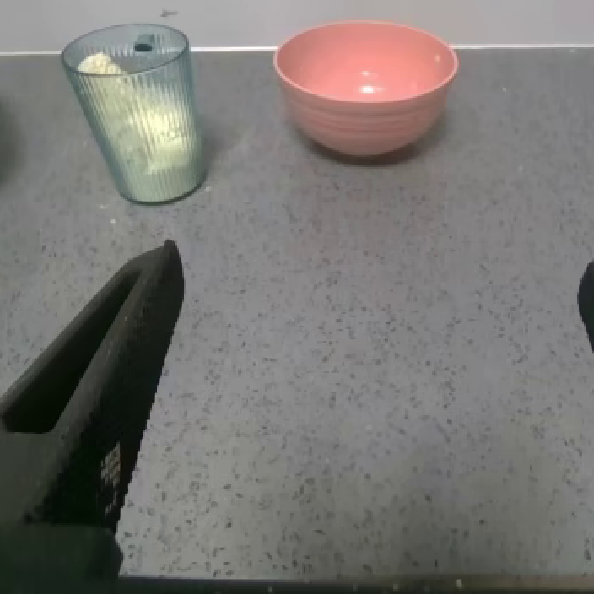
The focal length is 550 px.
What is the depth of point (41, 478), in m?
0.068
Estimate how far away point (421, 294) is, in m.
0.361
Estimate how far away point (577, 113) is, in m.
0.523
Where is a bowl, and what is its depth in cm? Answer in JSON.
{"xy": [365, 86], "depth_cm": 50.7}
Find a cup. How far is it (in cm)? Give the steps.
Pixel: (137, 115)
Edge pixels: (113, 25), (188, 195)
Size in pixels = √((188 − 113)² + (195 − 25)²) = 186 px
Actual size ≈ 13.5 cm
Distance = focal length × actual size ÷ size in pixels = 550 × 13.5 ÷ 186 = 39.9 cm
